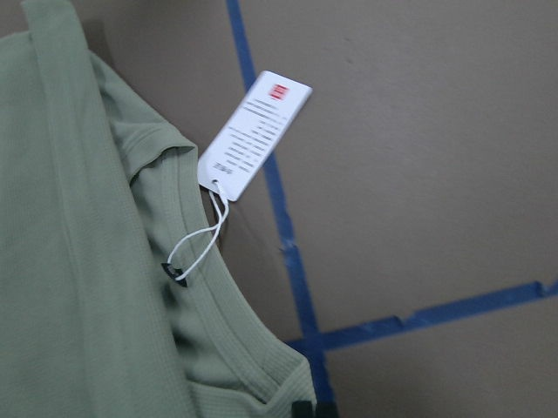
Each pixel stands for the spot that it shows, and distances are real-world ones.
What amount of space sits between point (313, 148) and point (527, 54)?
0.160 meters

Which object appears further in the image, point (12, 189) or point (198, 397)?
point (12, 189)

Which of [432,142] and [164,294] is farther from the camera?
[432,142]

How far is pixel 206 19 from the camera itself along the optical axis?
1.089 ft

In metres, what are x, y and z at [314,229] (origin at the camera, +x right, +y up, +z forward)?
(0.021, -0.013, 0.249)

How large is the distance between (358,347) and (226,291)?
78 millimetres

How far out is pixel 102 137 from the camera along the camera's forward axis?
0.274 meters

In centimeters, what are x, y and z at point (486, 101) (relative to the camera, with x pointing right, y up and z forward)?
(13.5, 7.0, 26.5)

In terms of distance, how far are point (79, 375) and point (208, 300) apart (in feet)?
0.290

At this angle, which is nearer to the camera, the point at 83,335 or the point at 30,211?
the point at 83,335

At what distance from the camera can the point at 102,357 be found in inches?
8.79

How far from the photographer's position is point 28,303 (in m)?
0.253

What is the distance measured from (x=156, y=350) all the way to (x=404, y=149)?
19.0cm

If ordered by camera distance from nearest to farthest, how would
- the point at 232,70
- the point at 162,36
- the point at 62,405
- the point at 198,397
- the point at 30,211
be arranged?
the point at 198,397 < the point at 62,405 < the point at 30,211 < the point at 232,70 < the point at 162,36

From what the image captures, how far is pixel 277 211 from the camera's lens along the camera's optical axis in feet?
0.843

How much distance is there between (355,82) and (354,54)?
0.025 m

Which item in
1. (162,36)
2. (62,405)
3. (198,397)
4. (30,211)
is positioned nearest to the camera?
(198,397)

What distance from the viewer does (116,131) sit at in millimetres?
283

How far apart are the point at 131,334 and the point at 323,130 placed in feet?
0.571

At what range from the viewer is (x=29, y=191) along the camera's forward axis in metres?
0.281

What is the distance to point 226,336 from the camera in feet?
0.698

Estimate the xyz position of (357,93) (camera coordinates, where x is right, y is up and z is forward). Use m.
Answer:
(0.054, 0.080, 0.282)

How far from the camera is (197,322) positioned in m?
0.222
